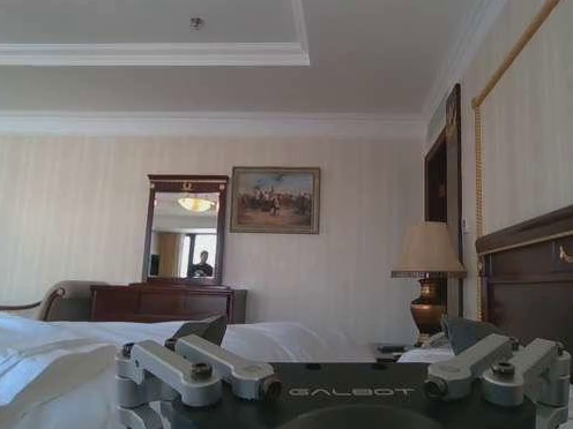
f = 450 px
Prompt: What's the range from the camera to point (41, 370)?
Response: Approx. 2.6 feet.

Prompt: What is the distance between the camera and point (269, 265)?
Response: Approx. 13.3 feet.

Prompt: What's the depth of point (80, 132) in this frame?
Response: Approx. 14.6 feet.

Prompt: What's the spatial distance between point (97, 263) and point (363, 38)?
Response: Approx. 10.0 feet.

